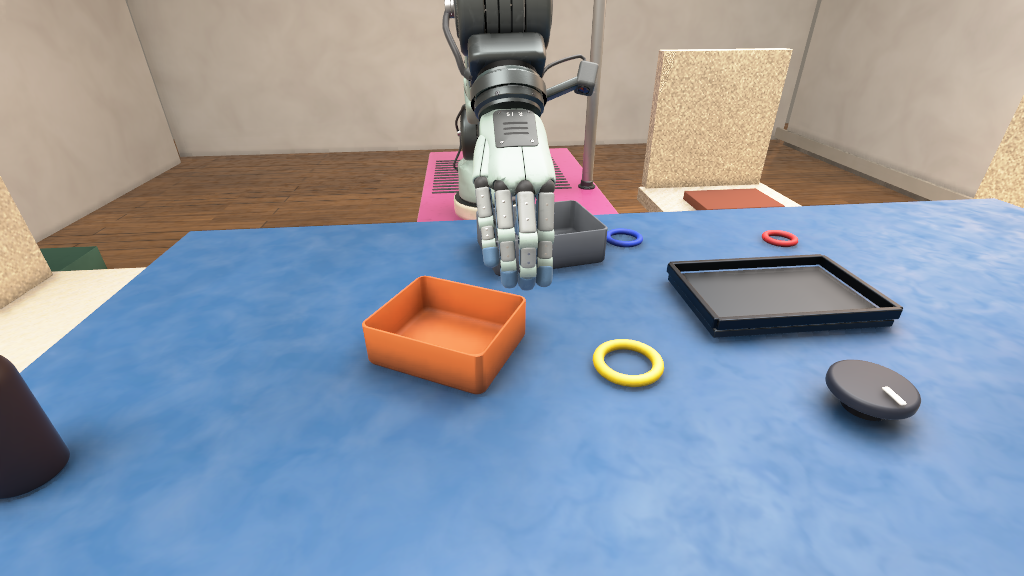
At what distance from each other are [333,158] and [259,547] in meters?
4.174

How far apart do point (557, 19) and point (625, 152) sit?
1.202 m

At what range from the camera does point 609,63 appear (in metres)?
4.133

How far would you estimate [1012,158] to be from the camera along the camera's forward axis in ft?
4.745

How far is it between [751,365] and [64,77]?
3.951 m

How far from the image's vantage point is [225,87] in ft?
12.928

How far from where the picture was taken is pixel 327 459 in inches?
16.22

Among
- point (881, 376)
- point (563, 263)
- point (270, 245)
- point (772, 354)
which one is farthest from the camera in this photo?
point (270, 245)

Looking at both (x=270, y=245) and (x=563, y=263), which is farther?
(x=270, y=245)

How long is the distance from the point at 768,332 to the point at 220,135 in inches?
184.66

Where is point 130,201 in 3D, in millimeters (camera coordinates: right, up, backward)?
(-2497, 566, -3193)

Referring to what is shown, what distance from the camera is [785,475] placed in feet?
1.297

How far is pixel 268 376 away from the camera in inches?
19.91

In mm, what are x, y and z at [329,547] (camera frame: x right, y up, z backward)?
(-129, -183, -344)

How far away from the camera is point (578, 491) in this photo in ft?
1.258

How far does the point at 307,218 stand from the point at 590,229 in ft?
8.406

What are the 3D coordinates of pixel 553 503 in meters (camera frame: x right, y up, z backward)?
(0.032, -0.165, -0.374)

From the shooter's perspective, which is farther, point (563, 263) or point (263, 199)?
point (263, 199)

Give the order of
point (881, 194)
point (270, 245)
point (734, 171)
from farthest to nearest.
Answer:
point (881, 194) > point (734, 171) > point (270, 245)

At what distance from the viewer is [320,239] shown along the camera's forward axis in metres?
0.808

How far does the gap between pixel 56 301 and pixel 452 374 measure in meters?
1.186

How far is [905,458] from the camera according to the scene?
0.410m

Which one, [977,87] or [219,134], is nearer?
[977,87]
